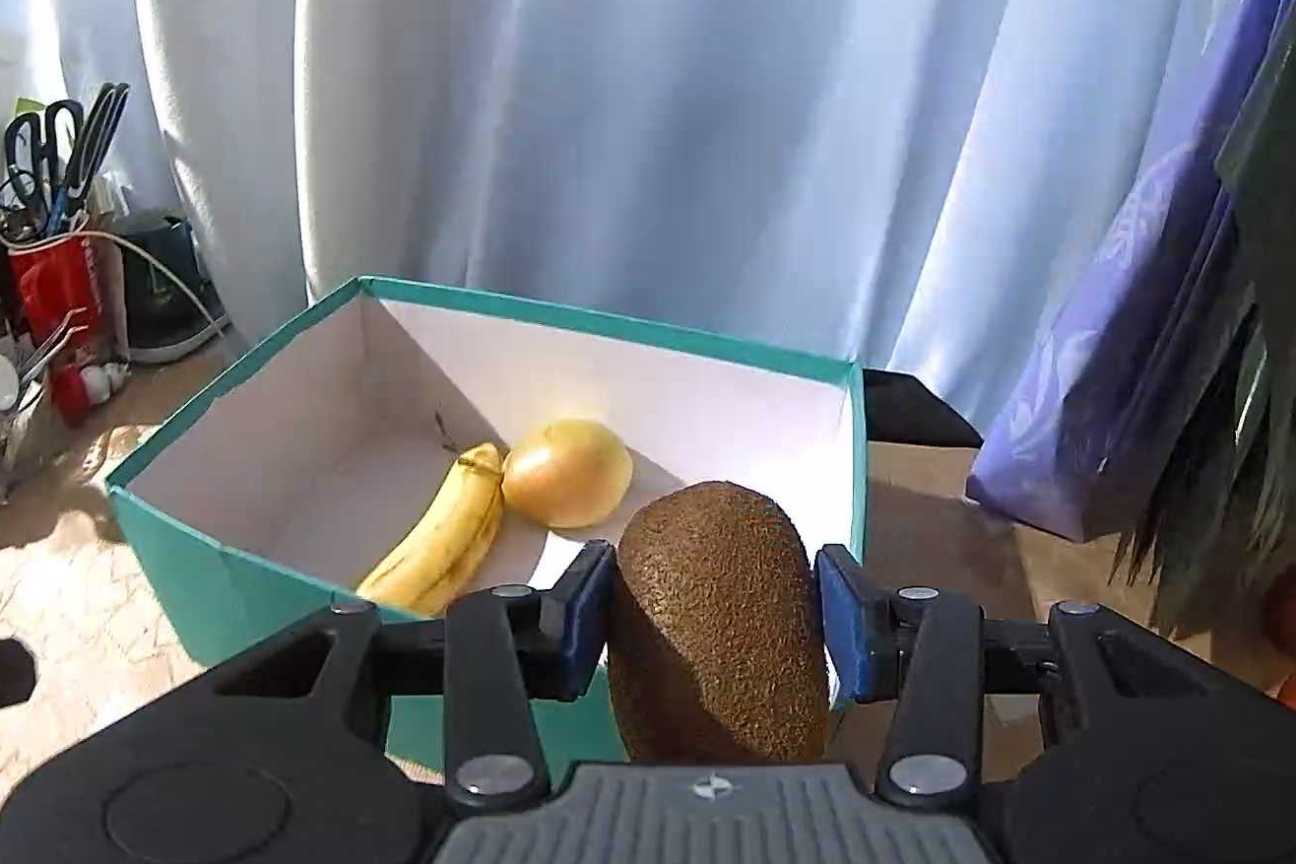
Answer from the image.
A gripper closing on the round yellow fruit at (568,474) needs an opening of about 60 millimeters.
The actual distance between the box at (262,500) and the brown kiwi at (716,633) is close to 314 millimeters.
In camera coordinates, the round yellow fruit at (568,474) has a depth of 360 millimeters.
